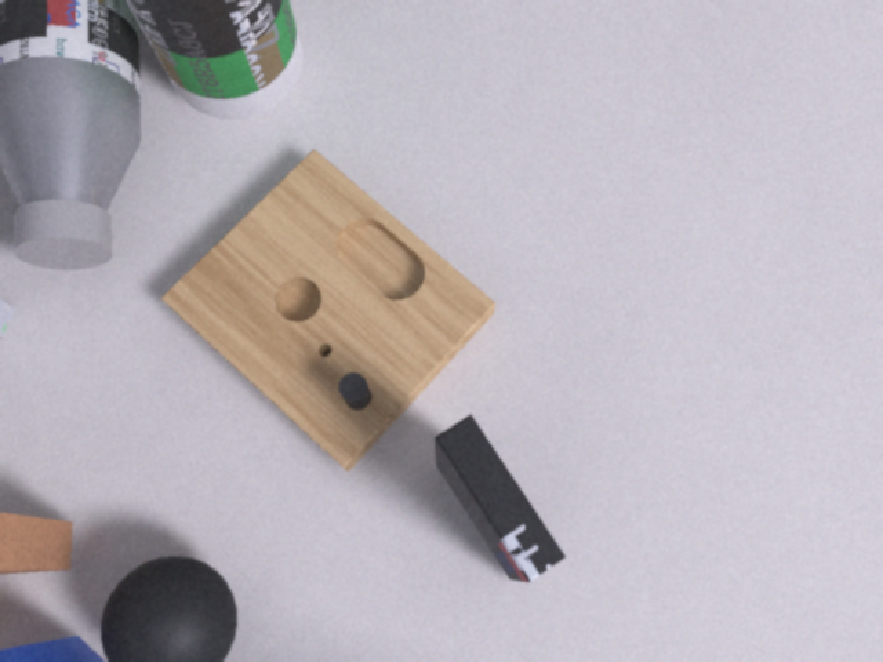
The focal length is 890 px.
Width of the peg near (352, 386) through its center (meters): 0.01
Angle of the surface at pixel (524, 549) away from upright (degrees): 90
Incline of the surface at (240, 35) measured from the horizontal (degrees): 90
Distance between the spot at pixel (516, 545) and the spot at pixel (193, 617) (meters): 0.10
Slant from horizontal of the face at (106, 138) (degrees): 63
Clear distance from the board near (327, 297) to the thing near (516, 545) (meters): 0.02
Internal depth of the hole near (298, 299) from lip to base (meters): 0.01
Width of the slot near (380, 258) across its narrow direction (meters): 0.02
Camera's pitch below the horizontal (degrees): 75
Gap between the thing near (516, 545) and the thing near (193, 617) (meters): 0.07
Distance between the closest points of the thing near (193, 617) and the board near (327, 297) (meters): 0.05
